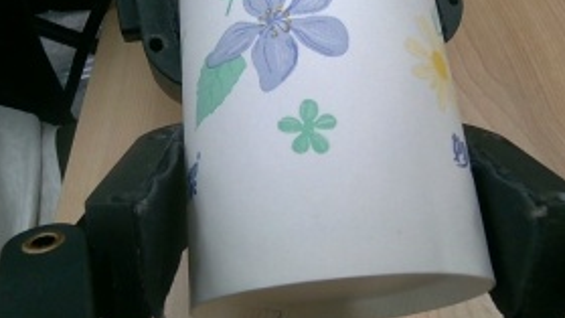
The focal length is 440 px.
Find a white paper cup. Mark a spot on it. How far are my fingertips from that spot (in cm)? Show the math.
Where the fingertips would meet: pixel (315, 157), depth ≈ 11.2 cm
White paper cup: pixel (337, 233), depth ≈ 6.3 cm
Ahead = object depth - fingertip depth = 6.3 - 11.2 = -4.9 cm
Right of the fingertips ≈ -0.1 cm
Down from the fingertips ≈ 0.8 cm
Straight-line distance = sqrt(ahead^2 + right^2 + down^2) = sqrt((-4.9)^2 + (-0.1)^2 + 0.8^2) = 5.0 cm
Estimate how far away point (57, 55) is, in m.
1.30
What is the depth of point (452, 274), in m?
0.07
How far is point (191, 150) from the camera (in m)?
0.08
